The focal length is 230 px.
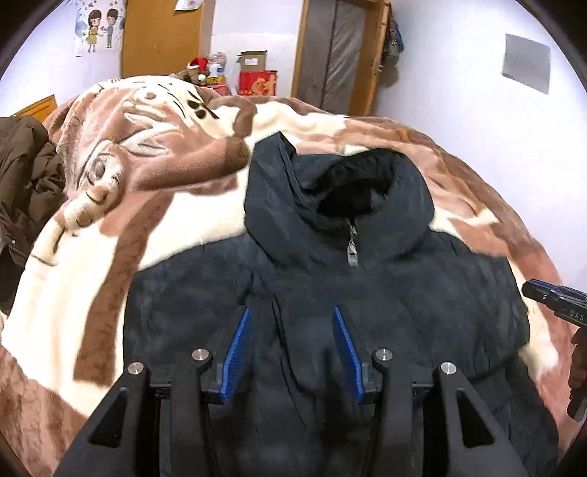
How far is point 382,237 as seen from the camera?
0.267 meters

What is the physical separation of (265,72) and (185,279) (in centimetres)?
248.5

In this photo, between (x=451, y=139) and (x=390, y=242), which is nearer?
(x=390, y=242)

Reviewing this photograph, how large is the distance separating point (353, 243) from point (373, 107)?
280.0 centimetres

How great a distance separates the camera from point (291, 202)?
279 mm

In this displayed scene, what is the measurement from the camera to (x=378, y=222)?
27.0cm

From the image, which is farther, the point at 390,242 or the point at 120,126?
the point at 120,126

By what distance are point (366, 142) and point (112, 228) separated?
2.232 feet

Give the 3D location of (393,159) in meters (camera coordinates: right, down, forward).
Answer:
(0.169, -0.153, 0.321)

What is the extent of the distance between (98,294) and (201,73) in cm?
188.2

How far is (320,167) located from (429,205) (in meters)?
0.193

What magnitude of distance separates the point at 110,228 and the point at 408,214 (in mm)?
464

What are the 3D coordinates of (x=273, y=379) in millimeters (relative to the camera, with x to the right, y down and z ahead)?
(-12, 93, 146)

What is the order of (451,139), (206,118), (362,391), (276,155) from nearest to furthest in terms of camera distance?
1. (362,391)
2. (276,155)
3. (206,118)
4. (451,139)

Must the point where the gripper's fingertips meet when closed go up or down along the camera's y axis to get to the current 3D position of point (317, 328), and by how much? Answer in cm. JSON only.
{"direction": "down", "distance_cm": 2.7}

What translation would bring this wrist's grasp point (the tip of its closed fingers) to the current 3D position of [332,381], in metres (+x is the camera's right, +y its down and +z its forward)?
(0.031, 0.060, 0.014)

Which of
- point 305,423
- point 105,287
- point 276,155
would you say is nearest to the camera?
point 305,423

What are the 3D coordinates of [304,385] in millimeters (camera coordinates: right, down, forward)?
(10, 96, 144)

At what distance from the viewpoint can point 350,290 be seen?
0.667ft

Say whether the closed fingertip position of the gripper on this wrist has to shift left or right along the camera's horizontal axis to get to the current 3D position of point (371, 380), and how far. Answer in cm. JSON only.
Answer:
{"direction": "right", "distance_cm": 2.7}

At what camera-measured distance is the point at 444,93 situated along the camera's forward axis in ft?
3.666

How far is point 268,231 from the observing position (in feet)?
0.856

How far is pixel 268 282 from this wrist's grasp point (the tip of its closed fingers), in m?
0.074

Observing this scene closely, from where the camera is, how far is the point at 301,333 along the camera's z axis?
0.171 metres

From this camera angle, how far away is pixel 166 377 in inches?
2.45

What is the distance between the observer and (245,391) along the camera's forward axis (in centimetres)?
13.9

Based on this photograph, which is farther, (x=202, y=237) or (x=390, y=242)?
(x=202, y=237)
